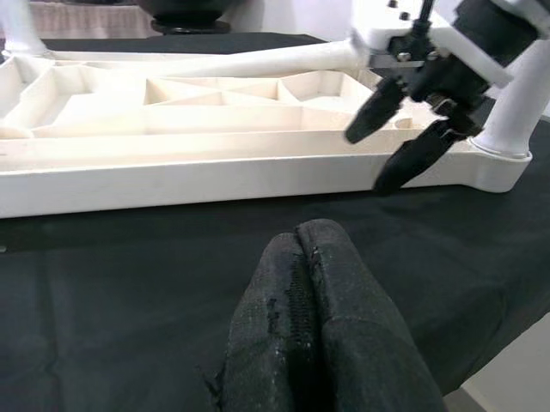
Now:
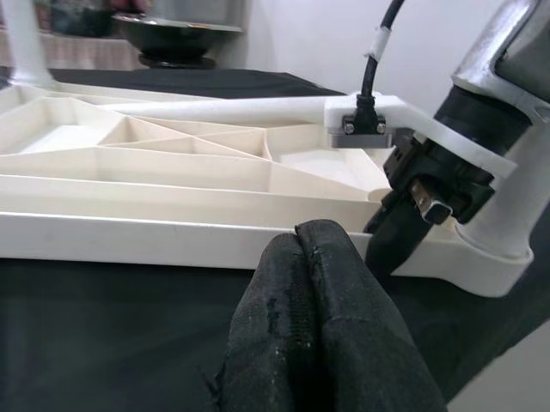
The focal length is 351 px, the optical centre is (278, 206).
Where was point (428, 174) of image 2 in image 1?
moved
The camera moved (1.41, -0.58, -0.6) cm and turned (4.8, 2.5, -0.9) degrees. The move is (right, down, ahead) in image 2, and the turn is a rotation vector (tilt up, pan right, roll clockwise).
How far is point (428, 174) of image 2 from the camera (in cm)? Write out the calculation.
Same point in image 1: it moved, so can't triangulate
Depth ≈ 20.9 cm
